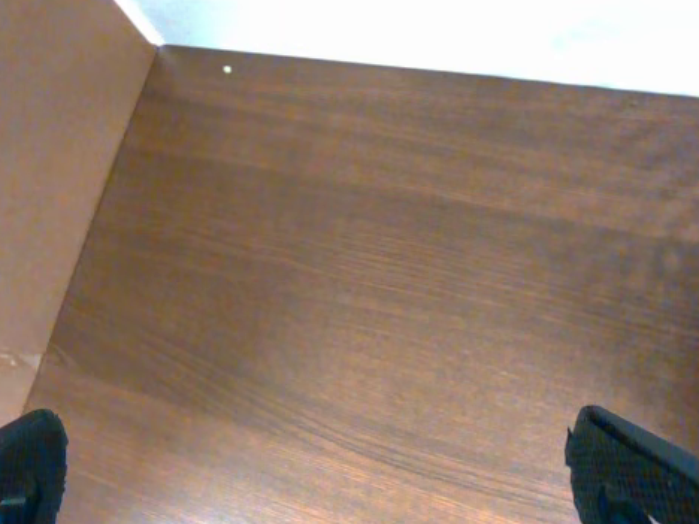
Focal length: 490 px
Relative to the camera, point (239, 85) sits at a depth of 596 mm.
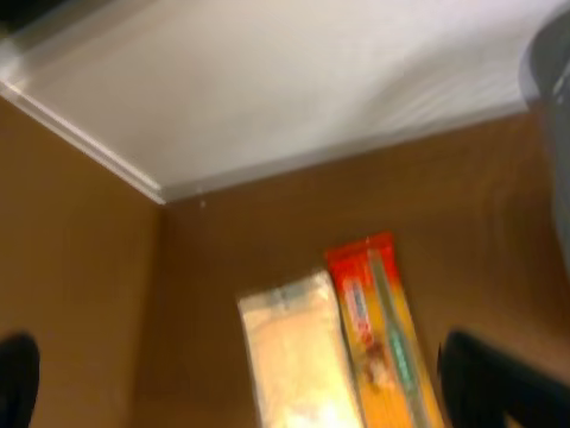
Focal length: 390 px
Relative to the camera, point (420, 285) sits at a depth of 556 mm.
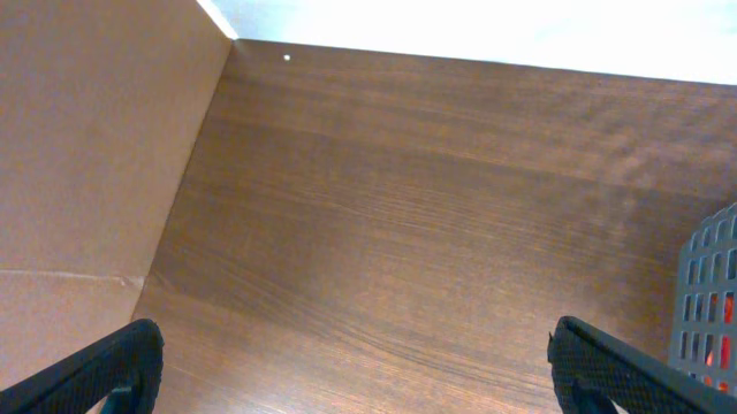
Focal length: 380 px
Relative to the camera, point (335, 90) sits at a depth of 575 mm.
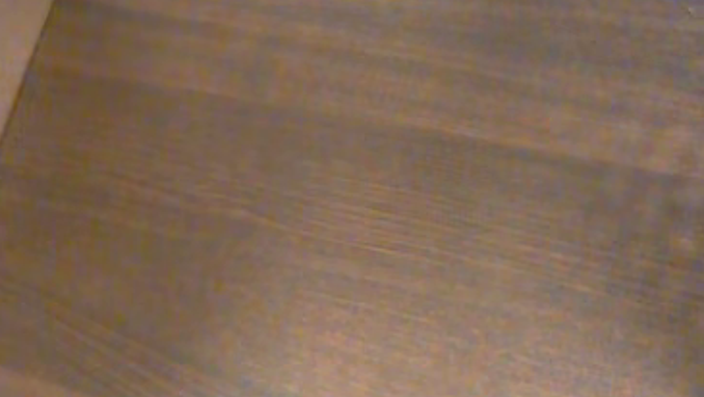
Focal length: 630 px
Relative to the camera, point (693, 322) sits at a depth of 453 mm.
